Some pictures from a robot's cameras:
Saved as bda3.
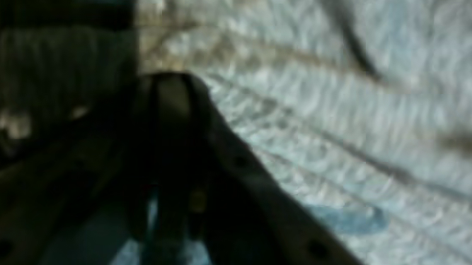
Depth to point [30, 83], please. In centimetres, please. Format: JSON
{"answer_cm": 9.6}
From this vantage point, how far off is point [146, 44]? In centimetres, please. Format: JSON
{"answer_cm": 10.5}
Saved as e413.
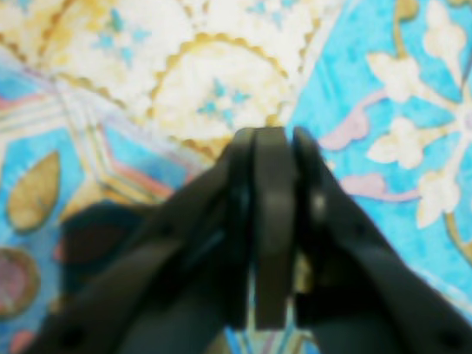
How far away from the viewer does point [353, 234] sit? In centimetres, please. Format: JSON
{"answer_cm": 8.4}
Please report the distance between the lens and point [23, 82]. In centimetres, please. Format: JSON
{"answer_cm": 11.6}
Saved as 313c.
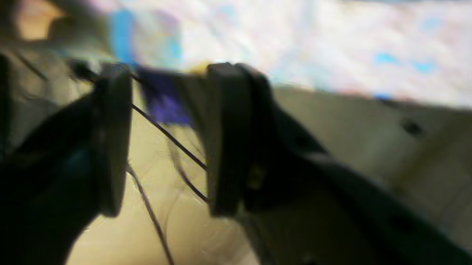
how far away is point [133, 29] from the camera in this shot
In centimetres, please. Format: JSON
{"answer_cm": 12.9}
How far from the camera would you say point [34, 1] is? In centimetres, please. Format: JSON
{"answer_cm": 10.7}
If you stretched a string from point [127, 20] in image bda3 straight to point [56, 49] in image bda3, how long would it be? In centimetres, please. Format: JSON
{"answer_cm": 2.1}
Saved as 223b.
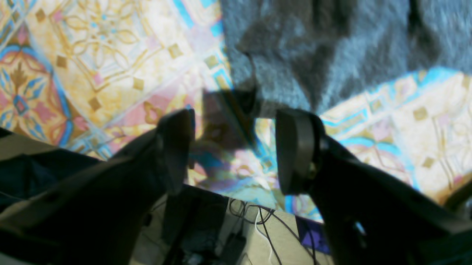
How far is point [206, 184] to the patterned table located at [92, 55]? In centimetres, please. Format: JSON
{"answer_cm": 11.7}
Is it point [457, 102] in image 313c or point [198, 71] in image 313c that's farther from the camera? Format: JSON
{"answer": "point [457, 102] in image 313c"}
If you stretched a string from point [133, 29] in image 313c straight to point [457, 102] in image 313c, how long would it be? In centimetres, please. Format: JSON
{"answer_cm": 23.4}
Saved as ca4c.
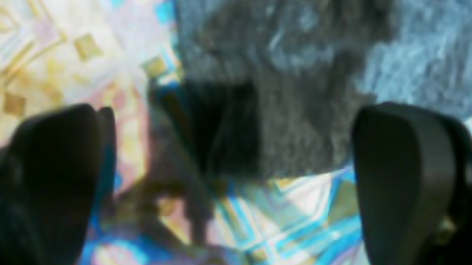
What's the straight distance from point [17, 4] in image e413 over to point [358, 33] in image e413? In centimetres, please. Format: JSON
{"answer_cm": 8.5}
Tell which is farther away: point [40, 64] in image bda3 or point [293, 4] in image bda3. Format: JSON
{"answer": "point [293, 4] in image bda3"}
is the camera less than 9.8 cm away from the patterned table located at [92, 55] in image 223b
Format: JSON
{"answer": false}
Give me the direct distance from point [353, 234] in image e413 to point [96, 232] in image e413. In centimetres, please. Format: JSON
{"answer_cm": 6.8}
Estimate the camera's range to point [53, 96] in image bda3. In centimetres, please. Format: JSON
{"answer_cm": 9.8}
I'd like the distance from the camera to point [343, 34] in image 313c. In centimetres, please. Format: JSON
{"answer_cm": 18.2}
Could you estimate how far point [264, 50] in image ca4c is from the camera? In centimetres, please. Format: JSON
{"answer_cm": 12.5}
